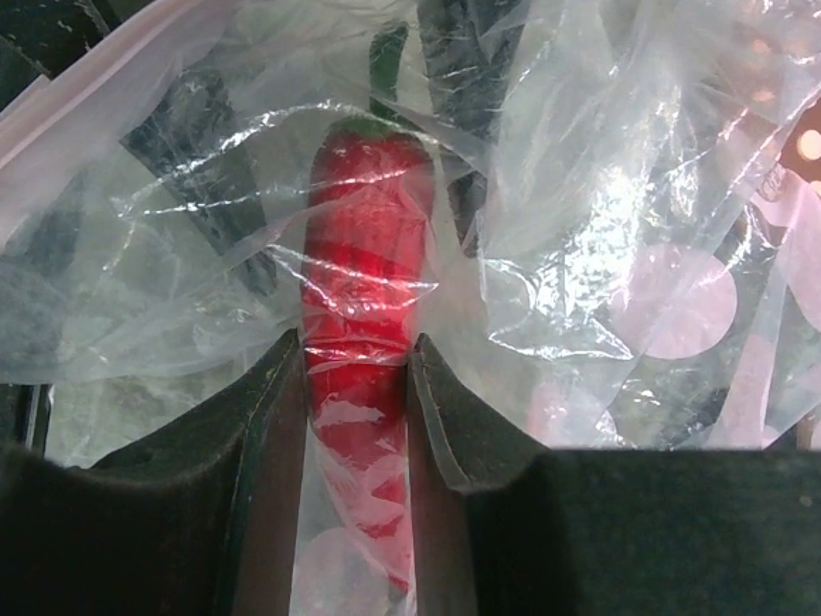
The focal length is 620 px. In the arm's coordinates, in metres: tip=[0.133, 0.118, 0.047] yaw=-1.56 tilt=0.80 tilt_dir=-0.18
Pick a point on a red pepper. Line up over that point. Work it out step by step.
Red pepper: at (371, 173)
Where the gripper would land: (356, 350)
Offset right in the image ≈ -0.001 m
Offset up in the image ≈ 0.040 m
Image right, in the arm's axes = (cos(yaw), sin(yaw)) = (cos(-1.56), sin(-1.56)) = (0.011, -1.000)
Image up, in the arm's axes = (-sin(yaw), cos(yaw)) = (1.000, 0.011)
Move = offset right × image right + offset up × image up = -0.001 × (0.011, -1.000) + 0.040 × (1.000, 0.011) = (0.040, 0.001) m
Target = tip + move = (0.133, 0.118) + (0.040, 0.001) = (0.173, 0.119) m
Distance to move = √(0.040² + 0.001²) = 0.040 m
Lined up before moving (within 0.02 m)? 0.040 ≥ 0.02, so no
